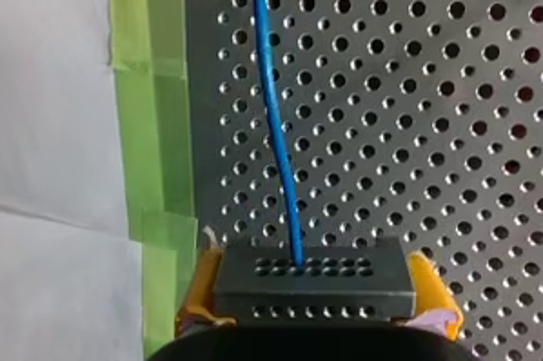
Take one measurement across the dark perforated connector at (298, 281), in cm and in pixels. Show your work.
Actual size ≈ 4.0 cm
Edge pixels: (215, 281), (411, 281)
Size in the image = 411 - 215 = 196 px
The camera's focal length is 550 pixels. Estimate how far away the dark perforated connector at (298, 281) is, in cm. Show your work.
Distance from the camera = focal length * actual size / size in the image = 550 * 4.0 / 196 = 11.2 cm
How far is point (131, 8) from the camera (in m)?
0.330
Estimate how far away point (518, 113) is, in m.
0.294
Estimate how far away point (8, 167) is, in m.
0.400
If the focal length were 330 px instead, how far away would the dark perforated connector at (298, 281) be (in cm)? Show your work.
Distance from the camera = focal length * actual size / size in the image = 330 * 4.0 / 196 = 6.7 cm
